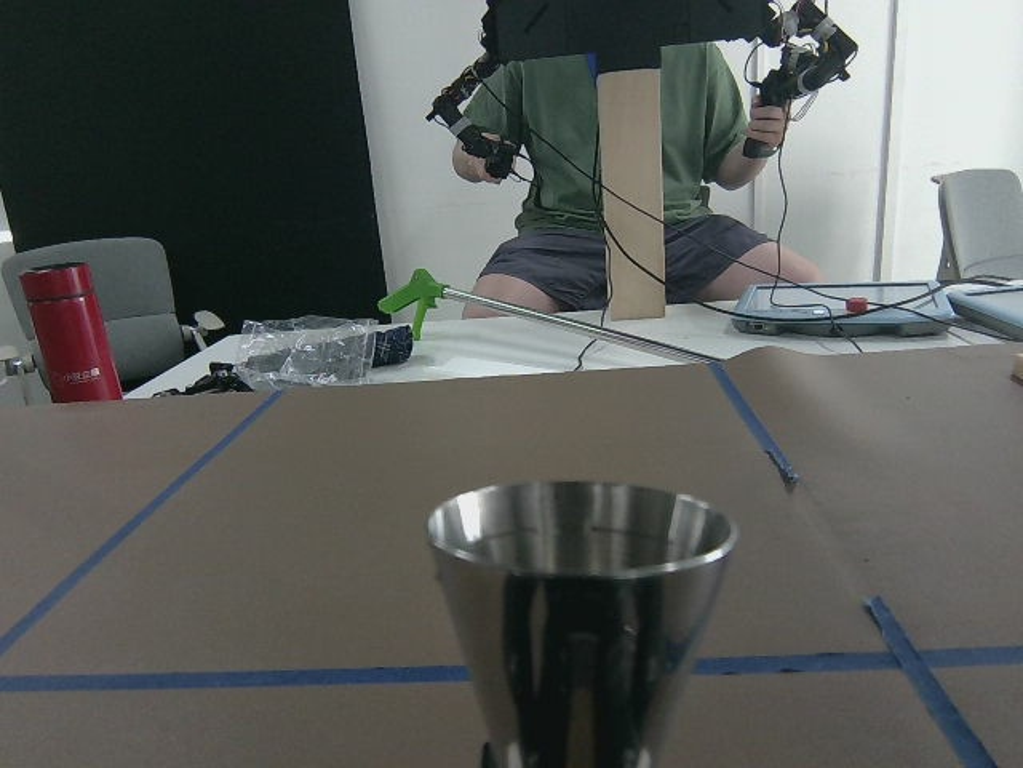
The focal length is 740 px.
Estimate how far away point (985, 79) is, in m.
2.358
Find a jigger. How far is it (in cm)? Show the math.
Pixel: (581, 584)
Edge pixels: (454, 624), (705, 624)
Size in pixels = 705 − 454 = 251 px
True size ≈ 6.1 cm
Depth = focal length × true size ÷ size in pixels = 740 × 6.1 ÷ 251 = 18.0 cm
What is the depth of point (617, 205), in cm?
121.7
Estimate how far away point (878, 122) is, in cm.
240.7
